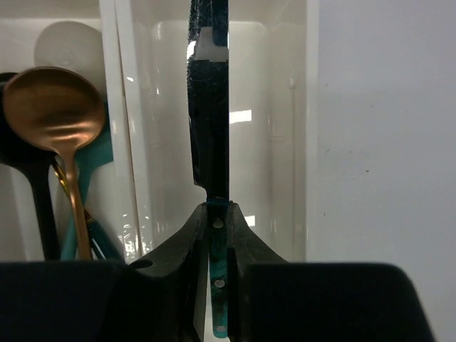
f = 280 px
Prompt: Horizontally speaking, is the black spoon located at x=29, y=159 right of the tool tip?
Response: No.

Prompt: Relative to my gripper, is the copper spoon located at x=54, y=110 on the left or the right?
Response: Left, I think.

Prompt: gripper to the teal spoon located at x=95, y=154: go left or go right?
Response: Left.

